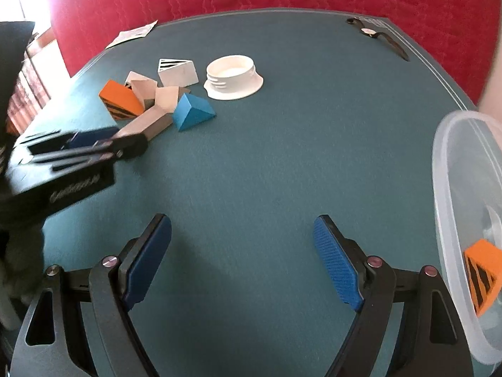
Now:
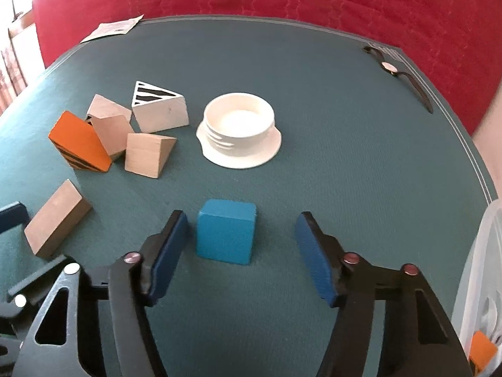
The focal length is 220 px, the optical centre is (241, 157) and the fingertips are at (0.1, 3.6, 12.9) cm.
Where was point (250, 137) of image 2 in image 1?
[238, 76]
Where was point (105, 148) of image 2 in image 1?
[140, 100]
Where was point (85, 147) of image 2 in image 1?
[126, 101]
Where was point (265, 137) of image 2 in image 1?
[251, 78]
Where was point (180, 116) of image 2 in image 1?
[191, 76]
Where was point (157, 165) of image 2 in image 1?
[176, 103]
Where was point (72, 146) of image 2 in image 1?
[117, 100]
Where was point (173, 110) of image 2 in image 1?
[186, 72]
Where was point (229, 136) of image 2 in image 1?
[223, 77]
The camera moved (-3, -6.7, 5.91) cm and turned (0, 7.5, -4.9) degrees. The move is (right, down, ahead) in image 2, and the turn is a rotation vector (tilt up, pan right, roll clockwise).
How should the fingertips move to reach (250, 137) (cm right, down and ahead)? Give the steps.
Same point in image 1: (238, 76)
Lens distortion: too large to triangulate
Depth ≈ 14.2 cm
Right of the camera = (x - centre x) * depth / focal length = (250 - 241) * 14.2 / 220 = 0.6 cm
Down from the camera = (y - centre y) * depth / focal length = (137 - 157) * 14.2 / 220 = -1.3 cm
Offset = (right, down, depth) - fingertips = (0.6, -1.3, 14.2) - (0.1, 3.6, 12.9) = (0.5, -4.9, 1.3) cm
Is that point where the fingertips would close? no
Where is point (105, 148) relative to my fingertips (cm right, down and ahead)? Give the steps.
Same point in image 1: (140, 100)
Lens distortion: too large to triangulate
Depth ≈ 13.5 cm
Right of the camera ≈ -9.7 cm
Down from the camera ≈ -0.7 cm
Offset = (right, down, depth) - fingertips = (-9.7, -0.7, 13.5) - (0.1, 3.6, 12.9) = (-9.8, -4.3, 0.6) cm
Is that point where the fingertips would close? no
